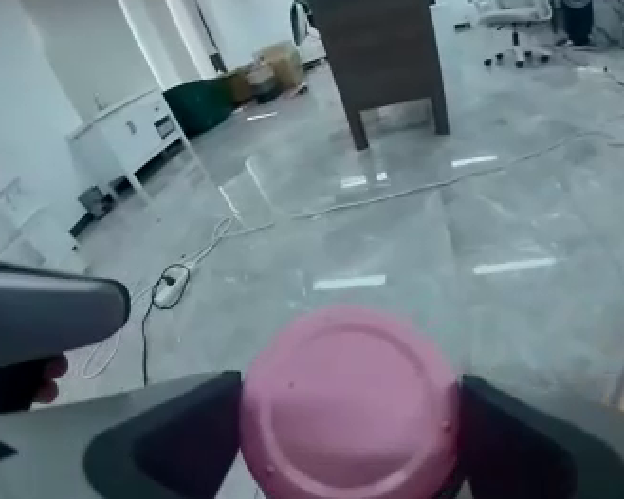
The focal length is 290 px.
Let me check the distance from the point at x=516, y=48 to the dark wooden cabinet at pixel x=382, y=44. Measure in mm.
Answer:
around 1656 millimetres
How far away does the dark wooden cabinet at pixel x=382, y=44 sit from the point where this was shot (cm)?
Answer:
around 95.5 centimetres
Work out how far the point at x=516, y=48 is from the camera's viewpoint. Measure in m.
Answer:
around 1.610 metres
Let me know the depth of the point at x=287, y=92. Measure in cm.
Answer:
around 324.1 centimetres
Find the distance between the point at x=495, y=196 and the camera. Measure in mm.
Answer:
around 773 millimetres
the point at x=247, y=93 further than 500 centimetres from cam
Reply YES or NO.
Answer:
NO
